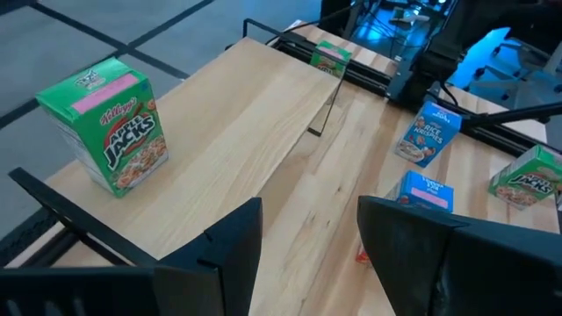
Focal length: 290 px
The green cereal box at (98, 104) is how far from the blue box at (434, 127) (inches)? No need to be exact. My estimate is 21 inches.
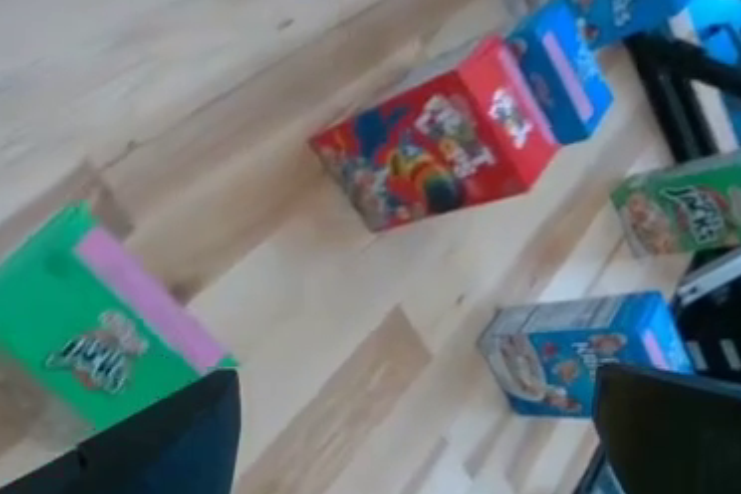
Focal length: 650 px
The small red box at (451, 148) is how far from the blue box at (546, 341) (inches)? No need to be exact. My estimate is 7 inches.
